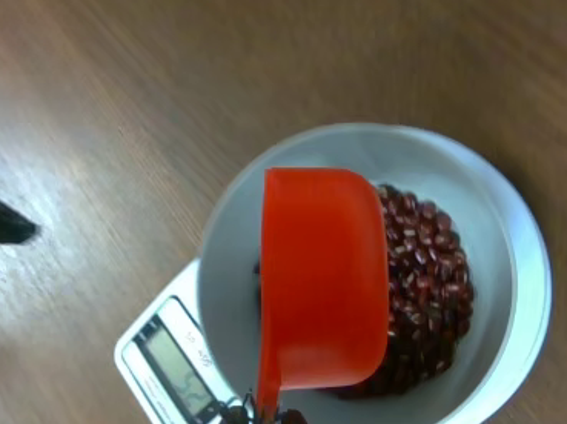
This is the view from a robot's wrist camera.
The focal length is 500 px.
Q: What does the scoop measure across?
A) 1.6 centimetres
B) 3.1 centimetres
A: B) 3.1 centimetres
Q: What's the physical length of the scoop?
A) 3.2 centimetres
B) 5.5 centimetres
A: B) 5.5 centimetres
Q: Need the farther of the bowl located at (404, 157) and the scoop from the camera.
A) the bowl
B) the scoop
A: A) the bowl
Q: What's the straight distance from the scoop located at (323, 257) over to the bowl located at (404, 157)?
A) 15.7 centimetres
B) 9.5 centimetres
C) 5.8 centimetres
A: B) 9.5 centimetres
